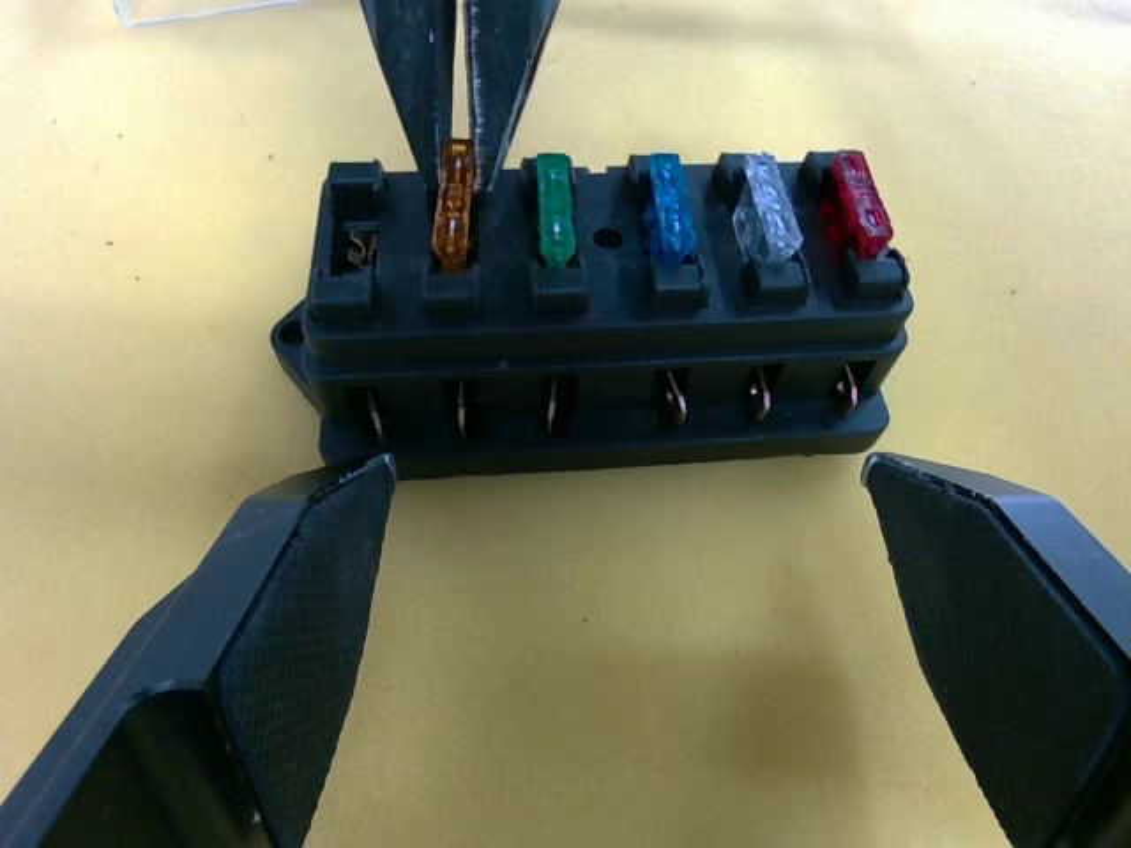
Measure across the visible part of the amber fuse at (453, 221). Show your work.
True size ~ 2.0 cm
Edges: (449, 271), (460, 139)
Apparent size = sqrt((460 - 449)**2 + (271 - 139)**2) = 132 px
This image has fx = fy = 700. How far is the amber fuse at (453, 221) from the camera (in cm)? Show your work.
Depth = focal length * true size / apparent size = 700 * 2.0 / 132 = 10.6 cm
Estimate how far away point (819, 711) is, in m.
0.099
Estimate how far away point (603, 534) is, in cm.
11.3
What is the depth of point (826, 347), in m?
0.107
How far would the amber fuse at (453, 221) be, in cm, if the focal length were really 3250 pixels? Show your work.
Depth = focal length * true size / apparent size = 3250 * 2.0 / 132 = 49.2 cm
